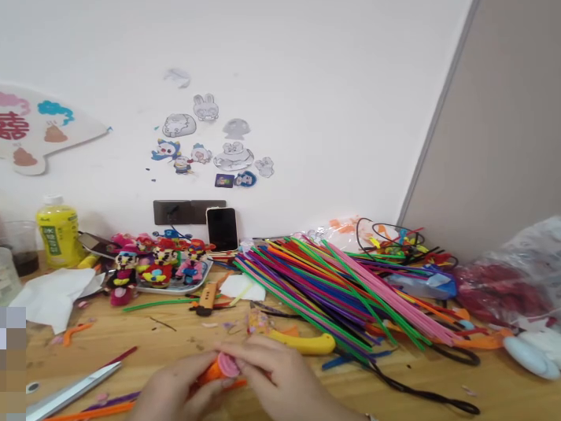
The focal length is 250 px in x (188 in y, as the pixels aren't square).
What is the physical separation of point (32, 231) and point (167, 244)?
0.301m

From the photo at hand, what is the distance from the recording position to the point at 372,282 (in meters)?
0.499

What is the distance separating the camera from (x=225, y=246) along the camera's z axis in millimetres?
708

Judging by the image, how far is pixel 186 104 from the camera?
1.584 ft

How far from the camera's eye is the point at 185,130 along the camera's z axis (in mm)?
507

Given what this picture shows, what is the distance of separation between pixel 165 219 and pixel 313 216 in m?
1.045

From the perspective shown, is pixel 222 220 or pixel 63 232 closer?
pixel 63 232

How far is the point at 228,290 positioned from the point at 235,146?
400 mm

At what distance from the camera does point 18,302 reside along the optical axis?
0.392 meters

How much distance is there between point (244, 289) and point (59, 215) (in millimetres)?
404

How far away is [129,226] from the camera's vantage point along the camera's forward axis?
0.592m

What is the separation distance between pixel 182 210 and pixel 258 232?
2.608 ft

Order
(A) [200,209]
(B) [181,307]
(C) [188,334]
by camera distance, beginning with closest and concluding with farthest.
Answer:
(C) [188,334] → (B) [181,307] → (A) [200,209]

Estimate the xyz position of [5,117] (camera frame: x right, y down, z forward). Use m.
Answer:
(-0.517, -0.231, 0.407)

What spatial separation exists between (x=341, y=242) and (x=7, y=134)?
785 mm

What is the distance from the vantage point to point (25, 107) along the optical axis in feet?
1.345

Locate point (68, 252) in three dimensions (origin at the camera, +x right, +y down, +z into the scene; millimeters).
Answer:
(-446, 115, 502)

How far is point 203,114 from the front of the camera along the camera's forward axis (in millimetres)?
502

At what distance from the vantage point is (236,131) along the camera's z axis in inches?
21.19

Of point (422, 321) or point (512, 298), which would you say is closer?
point (422, 321)

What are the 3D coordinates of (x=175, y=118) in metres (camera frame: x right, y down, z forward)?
(-0.225, -0.259, 0.489)

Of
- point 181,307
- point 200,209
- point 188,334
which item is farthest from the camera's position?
point 200,209
